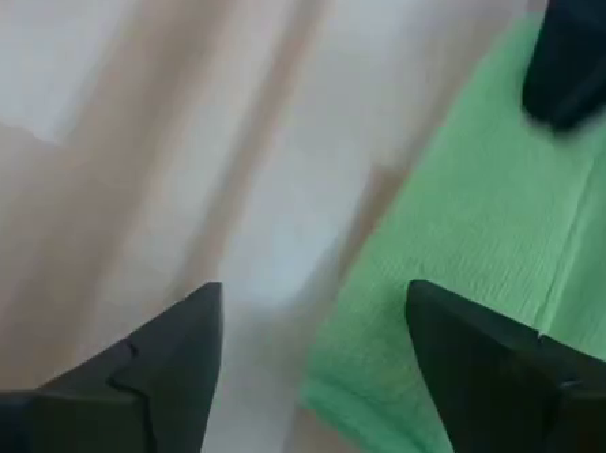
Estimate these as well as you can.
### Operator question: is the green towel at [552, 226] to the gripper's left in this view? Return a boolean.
false

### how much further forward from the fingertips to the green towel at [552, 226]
5.2 cm

